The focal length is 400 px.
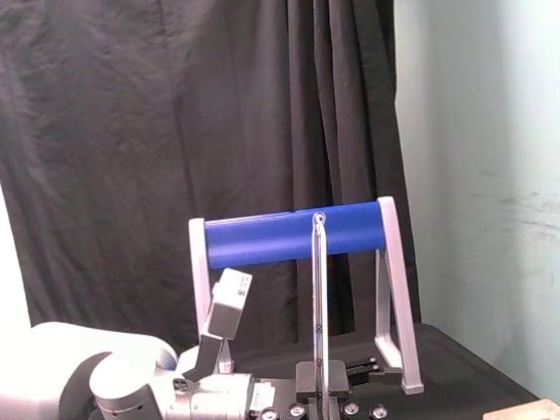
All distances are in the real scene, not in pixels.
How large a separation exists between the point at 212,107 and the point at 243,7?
305 mm

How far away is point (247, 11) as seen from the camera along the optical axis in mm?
1211

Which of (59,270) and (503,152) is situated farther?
(59,270)

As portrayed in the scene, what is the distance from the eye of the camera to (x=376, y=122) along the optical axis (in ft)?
2.993

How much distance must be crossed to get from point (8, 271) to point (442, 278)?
1.439m

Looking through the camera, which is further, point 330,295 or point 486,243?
point 330,295

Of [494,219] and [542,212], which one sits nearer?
[542,212]

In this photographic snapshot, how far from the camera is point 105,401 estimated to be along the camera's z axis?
1.145 ft

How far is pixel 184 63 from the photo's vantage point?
1255 mm

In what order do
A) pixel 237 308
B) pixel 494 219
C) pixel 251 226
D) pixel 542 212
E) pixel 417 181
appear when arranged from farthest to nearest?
pixel 417 181 > pixel 494 219 > pixel 542 212 > pixel 251 226 > pixel 237 308

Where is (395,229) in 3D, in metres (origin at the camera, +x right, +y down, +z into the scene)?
(0.168, 0.028, 0.577)

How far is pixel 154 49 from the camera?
1.267m

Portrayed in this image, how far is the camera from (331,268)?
110.8 cm

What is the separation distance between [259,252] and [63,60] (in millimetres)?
1131

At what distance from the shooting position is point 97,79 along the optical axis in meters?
1.305

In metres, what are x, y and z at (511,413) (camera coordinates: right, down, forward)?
(0.246, 0.216, 0.405)

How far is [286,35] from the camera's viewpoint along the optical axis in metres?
1.145

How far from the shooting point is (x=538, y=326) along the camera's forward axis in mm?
855

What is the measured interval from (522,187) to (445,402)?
544mm

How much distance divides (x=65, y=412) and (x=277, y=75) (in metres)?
0.993

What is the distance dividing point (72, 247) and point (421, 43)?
1.285 m

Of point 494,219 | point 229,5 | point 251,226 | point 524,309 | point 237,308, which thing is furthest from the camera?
point 229,5

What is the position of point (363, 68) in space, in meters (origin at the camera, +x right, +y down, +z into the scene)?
(0.188, -0.316, 0.910)
